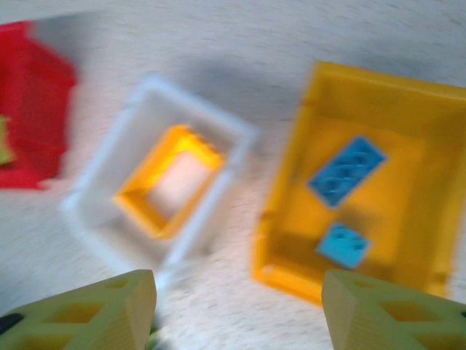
If the robot shifts sideways to the camera's left, does it go toward or away from the white bin @ <157, 106>? Format: JSON
Answer: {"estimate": "toward"}
Measuring sideways from the yellow bin @ <406, 205>, which edge of the frame, right or left, could a ruler reach in the shortest distance? Format: JSON
Answer: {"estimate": "right"}
